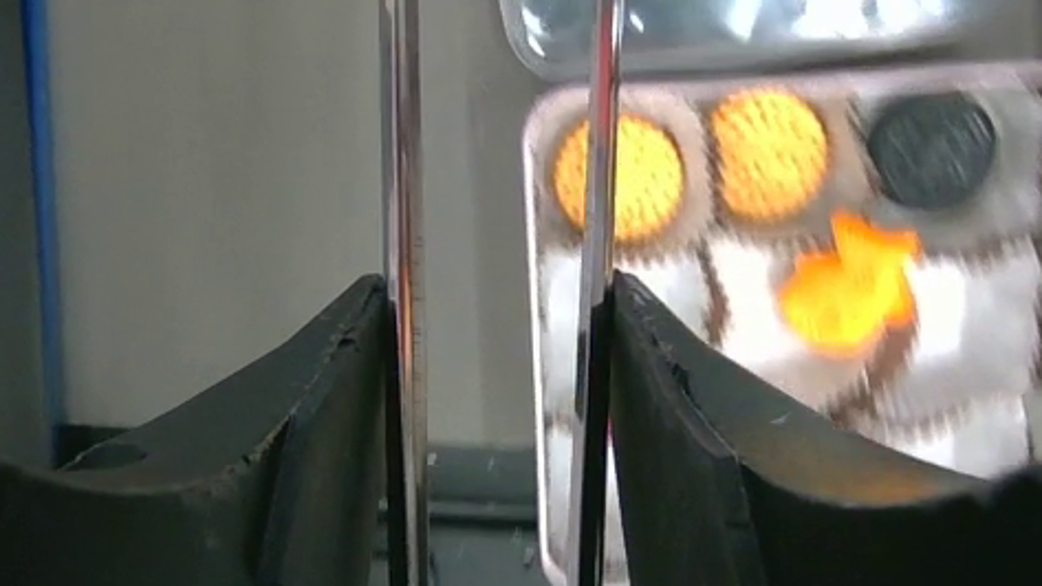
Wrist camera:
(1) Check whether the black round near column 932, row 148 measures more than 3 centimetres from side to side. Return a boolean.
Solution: True
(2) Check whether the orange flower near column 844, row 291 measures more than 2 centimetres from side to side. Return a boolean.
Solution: True
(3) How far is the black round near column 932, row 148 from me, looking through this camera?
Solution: 30.9 centimetres
